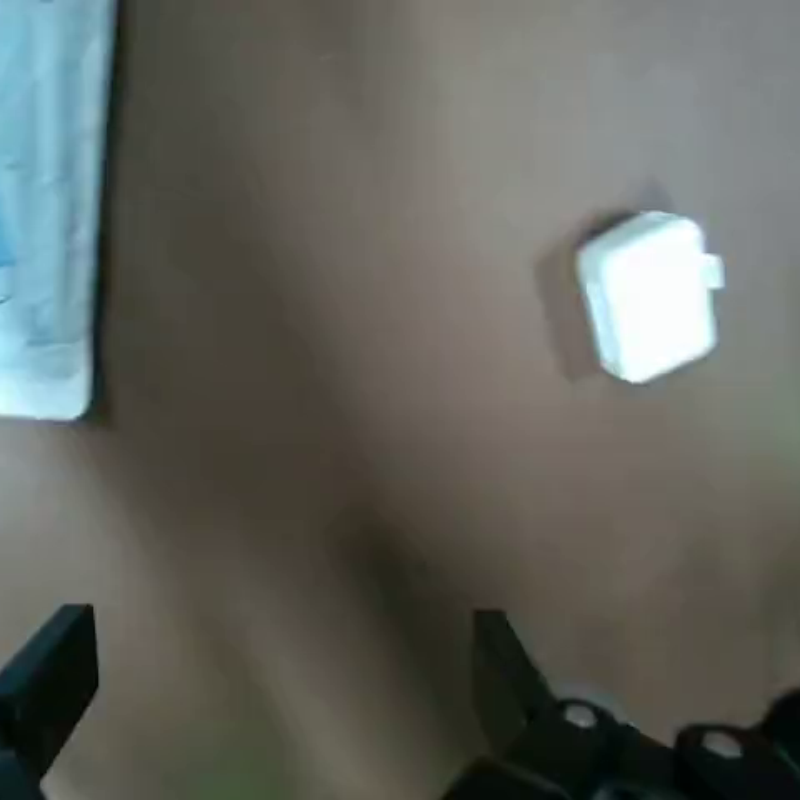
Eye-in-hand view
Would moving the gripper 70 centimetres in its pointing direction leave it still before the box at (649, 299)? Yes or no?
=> no
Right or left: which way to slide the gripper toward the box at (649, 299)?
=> right
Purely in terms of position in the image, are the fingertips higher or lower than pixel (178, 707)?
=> higher
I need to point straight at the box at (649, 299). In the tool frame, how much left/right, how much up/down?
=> right: 22.6 centimetres, then up: 8.9 centimetres
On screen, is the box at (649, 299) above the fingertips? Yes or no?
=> yes
